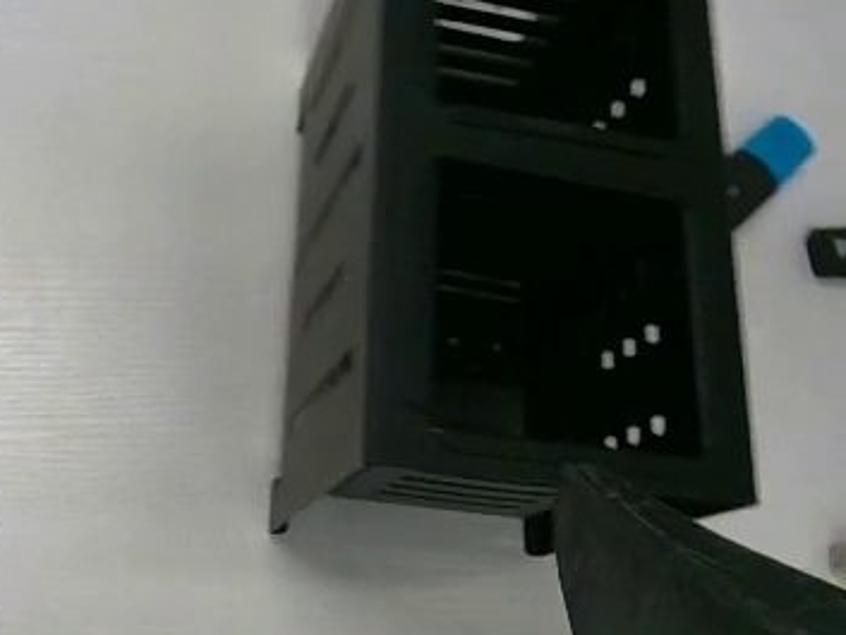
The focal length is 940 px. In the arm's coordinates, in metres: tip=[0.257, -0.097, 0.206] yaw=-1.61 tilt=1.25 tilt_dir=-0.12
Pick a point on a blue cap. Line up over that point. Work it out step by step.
Blue cap: at (780, 142)
Where the gripper would land: (160, 606)
Gap right in the picture ≈ 0.269 m
Gap up in the picture ≈ 0.214 m
Picture right, in the arm's axes = (cos(yaw), sin(yaw)) = (cos(-1.61), sin(-1.61)) = (-0.039, -0.999)
Picture up, in the arm's axes = (-sin(yaw), cos(yaw)) = (0.999, -0.039)
Move = gap right × picture right + gap up × picture up = 0.269 × (-0.039, -0.999) + 0.214 × (0.999, -0.039) = (0.203, -0.277) m
Goal = tip + move = (0.257, -0.097) + (0.203, -0.277) = (0.460, -0.374) m
Distance to move = √(0.203² + (-0.277)²) = 0.343 m
Already lined up (within 0.02 m)? 0.343 ≥ 0.02, so no
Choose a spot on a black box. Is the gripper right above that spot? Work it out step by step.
Black box: at (514, 274)
Where the gripper would land: (160, 606)
Gap right in the picture ≈ 0.107 m
Gap up in the picture ≈ 0.106 m
Picture right, in the arm's axes = (cos(yaw), sin(yaw)) = (cos(-1.61), sin(-1.61)) = (-0.039, -0.999)
Picture up, in the arm's axes = (-sin(yaw), cos(yaw)) = (0.999, -0.039)
Move = gap right × picture right + gap up × picture up = 0.107 × (-0.039, -0.999) + 0.106 × (0.999, -0.039) = (0.102, -0.111) m
Goal = tip + move = (0.257, -0.097) + (0.102, -0.111) = (0.359, -0.208) m
Distance to move = √(0.102² + (-0.111)²) = 0.151 m
Lined up (within 0.02 m)? 0.151 ≥ 0.02, so no
